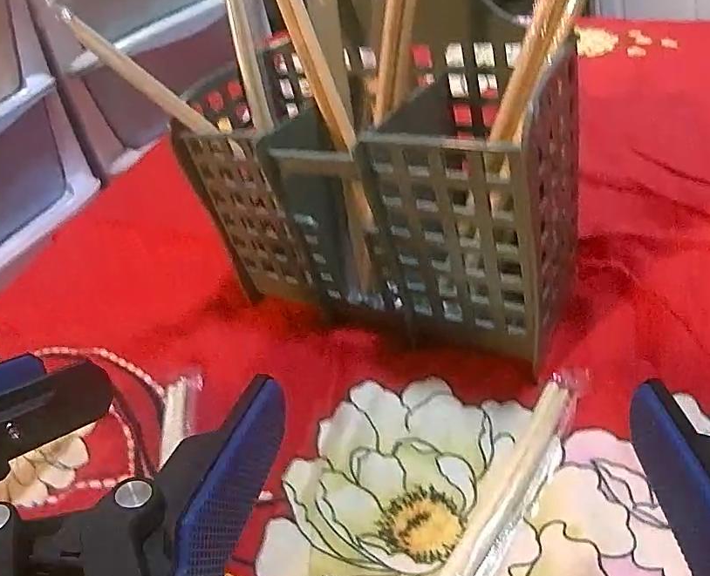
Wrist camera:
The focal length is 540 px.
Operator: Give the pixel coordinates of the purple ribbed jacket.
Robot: I don't see any purple ribbed jacket in this image.
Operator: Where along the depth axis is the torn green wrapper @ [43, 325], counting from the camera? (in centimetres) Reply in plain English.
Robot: I'd need a view that shows the torn green wrapper, and this one doesn't.
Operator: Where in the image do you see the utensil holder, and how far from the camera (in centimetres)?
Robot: [411, 208], 19.2 cm
